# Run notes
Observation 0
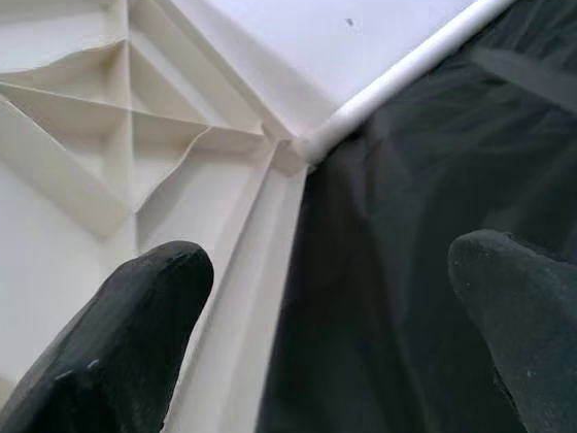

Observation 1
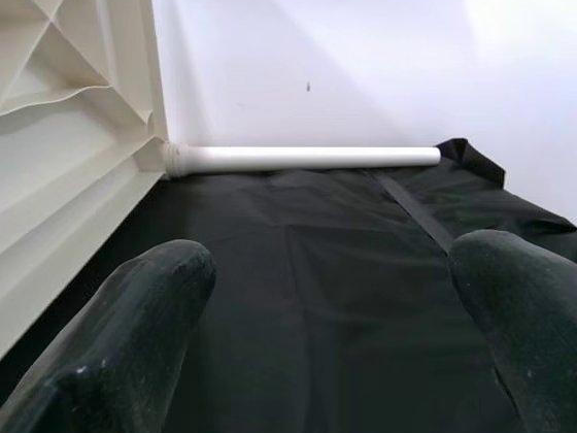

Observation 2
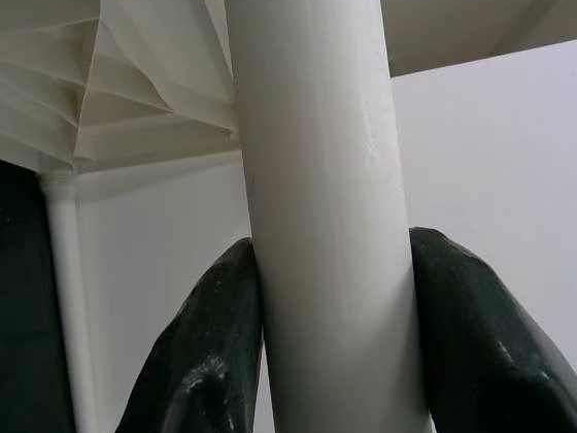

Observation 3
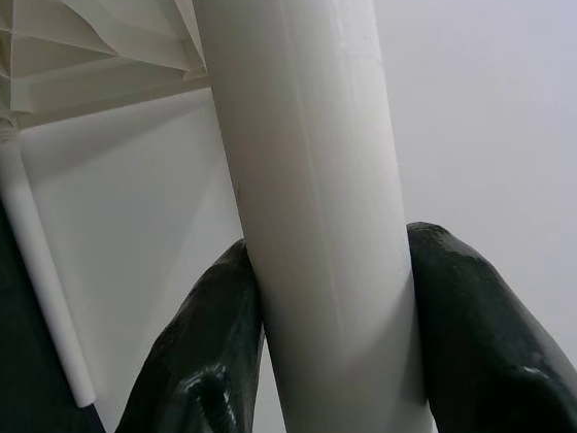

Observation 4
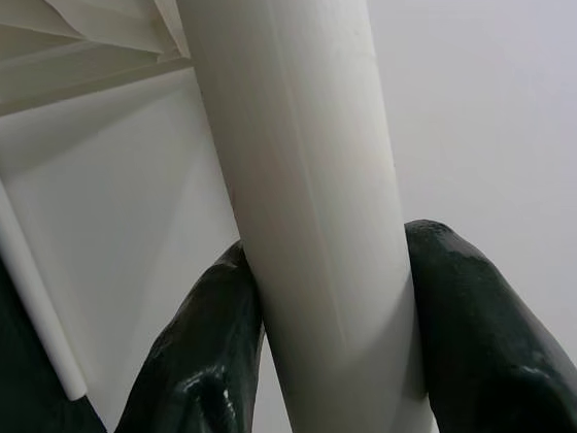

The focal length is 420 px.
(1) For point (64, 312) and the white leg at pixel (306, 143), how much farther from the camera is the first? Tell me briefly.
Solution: I'd say 515 mm.
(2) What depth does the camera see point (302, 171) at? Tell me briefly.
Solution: Depth: 66 mm.
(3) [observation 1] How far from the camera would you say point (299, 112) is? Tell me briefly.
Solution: Close to 634 mm.
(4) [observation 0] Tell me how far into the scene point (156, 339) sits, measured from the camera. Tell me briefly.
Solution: Roughly 72 mm from the viewpoint.
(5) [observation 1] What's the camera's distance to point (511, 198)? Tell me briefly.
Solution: Maybe 462 mm.
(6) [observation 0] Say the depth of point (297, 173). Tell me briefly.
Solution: Estimated at 542 mm.
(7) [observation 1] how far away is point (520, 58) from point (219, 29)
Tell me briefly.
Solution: Just about 458 mm.
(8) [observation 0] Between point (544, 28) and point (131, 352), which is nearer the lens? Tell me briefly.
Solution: Point (131, 352), by the look of it.
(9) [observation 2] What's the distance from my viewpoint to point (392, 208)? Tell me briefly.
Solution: Roughly 77 mm.
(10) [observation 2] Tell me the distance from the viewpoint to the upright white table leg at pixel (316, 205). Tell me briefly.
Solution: Close to 75 mm.
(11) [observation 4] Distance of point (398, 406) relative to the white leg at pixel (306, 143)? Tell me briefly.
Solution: My estimate is 48 mm.
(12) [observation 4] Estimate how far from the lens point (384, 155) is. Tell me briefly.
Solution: Its depth is about 71 mm.
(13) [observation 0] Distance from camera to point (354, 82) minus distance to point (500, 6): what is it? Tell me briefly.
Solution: Looks like 98 mm.
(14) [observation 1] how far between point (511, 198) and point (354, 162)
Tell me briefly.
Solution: Around 210 mm, point to point.
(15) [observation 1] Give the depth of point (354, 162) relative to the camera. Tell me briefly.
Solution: Roughly 588 mm from the viewpoint.
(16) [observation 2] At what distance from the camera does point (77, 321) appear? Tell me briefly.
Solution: That's 569 mm.
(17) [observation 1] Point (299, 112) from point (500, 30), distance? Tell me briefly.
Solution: About 327 mm, straight-line.
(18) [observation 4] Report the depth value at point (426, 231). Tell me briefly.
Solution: Around 77 mm.
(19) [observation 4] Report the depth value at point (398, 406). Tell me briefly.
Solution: About 73 mm from the camera.
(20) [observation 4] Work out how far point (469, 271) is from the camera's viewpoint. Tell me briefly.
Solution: Somewhere near 66 mm.
